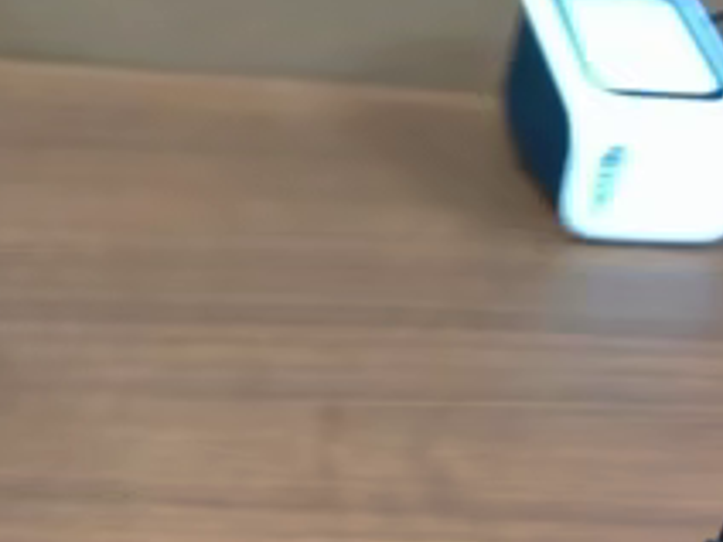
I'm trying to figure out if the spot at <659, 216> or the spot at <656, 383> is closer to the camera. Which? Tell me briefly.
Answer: The spot at <656, 383>, by the look of it.
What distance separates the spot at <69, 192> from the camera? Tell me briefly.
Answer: Roughly 0.482 m from the viewpoint.
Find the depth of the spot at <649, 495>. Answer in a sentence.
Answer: Its depth is about 0.391 m.
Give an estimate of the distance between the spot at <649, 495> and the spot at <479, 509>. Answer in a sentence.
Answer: It's about 0.061 m.
